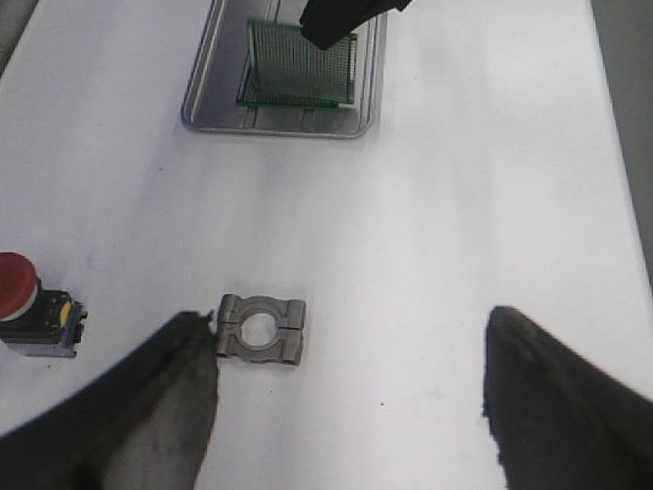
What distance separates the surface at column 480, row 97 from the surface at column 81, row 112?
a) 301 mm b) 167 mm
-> a
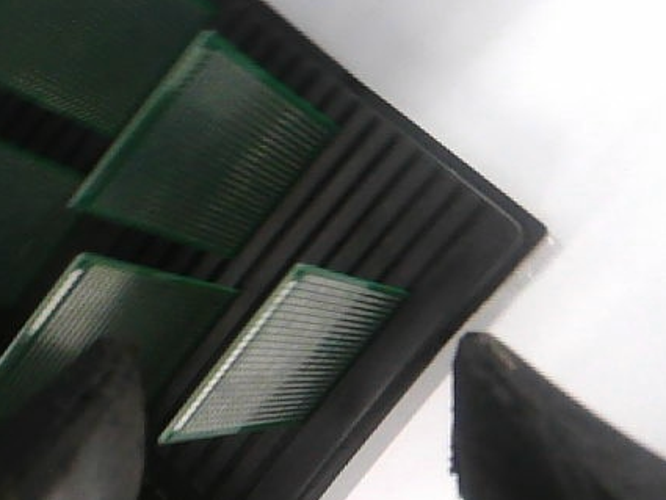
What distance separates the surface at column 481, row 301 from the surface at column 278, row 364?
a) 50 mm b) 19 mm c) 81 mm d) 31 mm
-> c
